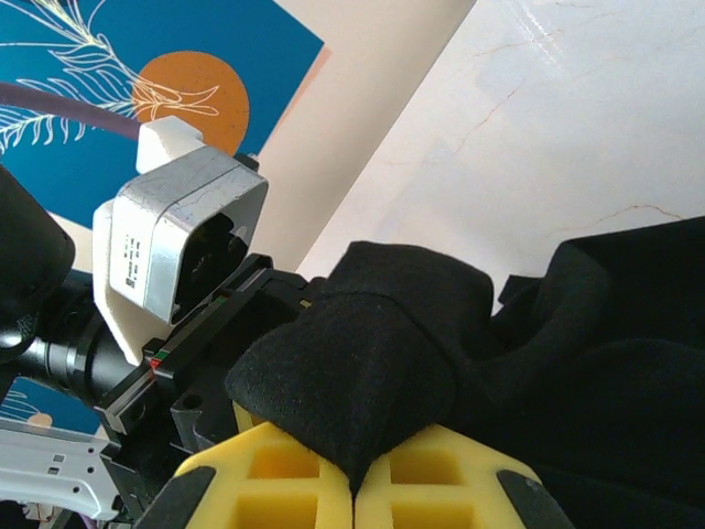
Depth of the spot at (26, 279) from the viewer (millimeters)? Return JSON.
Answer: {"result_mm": 159}
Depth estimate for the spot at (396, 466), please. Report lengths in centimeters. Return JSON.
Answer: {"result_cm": 7.1}
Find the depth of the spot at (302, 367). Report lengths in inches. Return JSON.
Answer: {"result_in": 3.0}
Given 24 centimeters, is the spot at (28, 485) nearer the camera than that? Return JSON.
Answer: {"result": false}
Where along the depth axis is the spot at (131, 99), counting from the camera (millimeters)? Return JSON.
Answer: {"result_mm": 580}
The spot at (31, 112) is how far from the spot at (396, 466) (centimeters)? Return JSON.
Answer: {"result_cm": 67.3}
